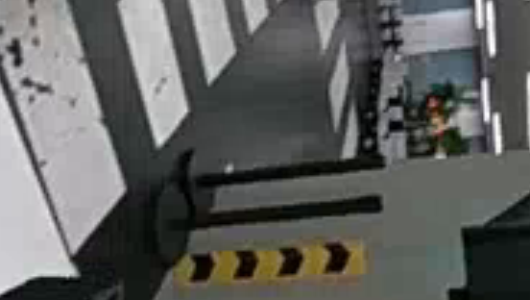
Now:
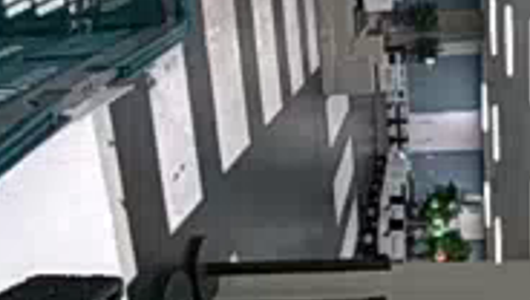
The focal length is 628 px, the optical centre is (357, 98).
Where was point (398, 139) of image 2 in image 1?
[393, 42]
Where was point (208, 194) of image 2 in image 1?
[194, 107]
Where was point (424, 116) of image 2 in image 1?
[419, 18]
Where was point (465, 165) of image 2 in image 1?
[462, 63]
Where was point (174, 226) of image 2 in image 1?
[160, 141]
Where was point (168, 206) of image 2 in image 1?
[152, 121]
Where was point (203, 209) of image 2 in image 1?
[190, 122]
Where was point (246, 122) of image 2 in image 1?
[229, 32]
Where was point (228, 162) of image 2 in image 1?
[214, 74]
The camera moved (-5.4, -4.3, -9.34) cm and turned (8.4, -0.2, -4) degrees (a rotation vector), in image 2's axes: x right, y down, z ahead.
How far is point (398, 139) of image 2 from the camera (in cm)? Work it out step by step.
Match in image 1: (393, 42)
Lens distortion: small
Without the rotation = (393, 42) rotated by (-8.4, 0.2, 4) degrees = (396, 137)
Parallax in x = 396 - 398 = -2 px, too small to triangulate
Estimated depth ≈ 1220.1 cm
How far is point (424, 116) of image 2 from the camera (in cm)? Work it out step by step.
Match in image 1: (419, 18)
Lens distortion: small
Without the rotation = (419, 18) rotated by (-8.4, 0.2, 4) degrees = (423, 115)
Parallax in x = 423 - 424 = -1 px, too small to triangulate
Estimated depth ≈ 1211.6 cm
